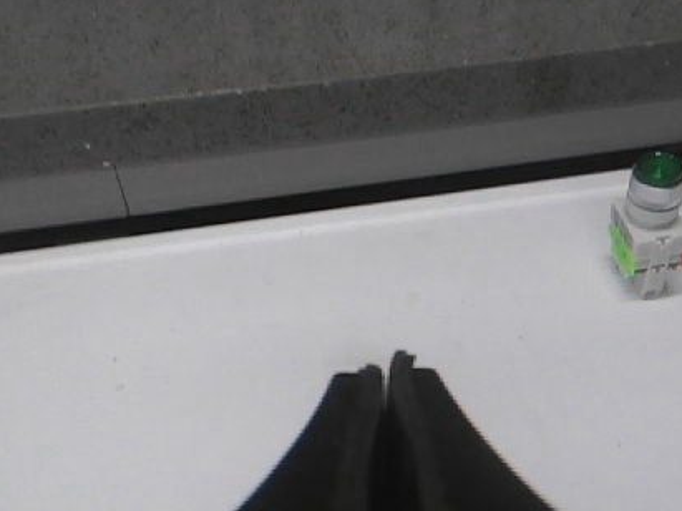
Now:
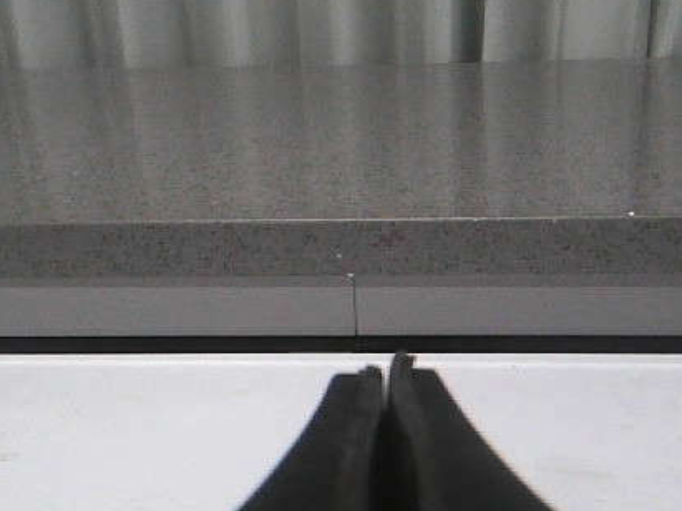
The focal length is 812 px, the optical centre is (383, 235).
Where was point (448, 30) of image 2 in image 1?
out of view
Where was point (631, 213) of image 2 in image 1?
[406, 65]
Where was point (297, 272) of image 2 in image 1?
[42, 168]
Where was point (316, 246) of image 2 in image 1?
[56, 139]
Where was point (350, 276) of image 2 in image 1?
[107, 164]
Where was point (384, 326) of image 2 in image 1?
[156, 203]
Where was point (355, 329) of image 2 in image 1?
[127, 211]
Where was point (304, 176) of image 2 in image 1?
[30, 29]
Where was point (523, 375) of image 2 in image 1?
[311, 242]
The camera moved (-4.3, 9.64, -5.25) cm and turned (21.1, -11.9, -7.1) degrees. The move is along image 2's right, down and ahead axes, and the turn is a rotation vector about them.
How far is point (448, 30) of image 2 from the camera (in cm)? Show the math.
Match in image 1: out of view, so can't triangulate
Depth by eye ~ 108.1 cm
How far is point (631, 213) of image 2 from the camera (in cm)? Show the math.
Match in image 1: (406, 65)
Lens distortion: small
Without the rotation = (406, 65) rotated by (-21.1, 11.9, 7.1) degrees = (582, 383)
Parallax in y = 383 - 213 = 170 px
Pixels from centre = 383 - 235 = 148 px
Depth = (focal length * move down - pixels from centre * move ahead) / parallax = (812 * 9.64 - 148 * (-5.25)) / 170 = (7827.68 - (-777)) / 170 = 8604.68 / 170 = 50.6 cm
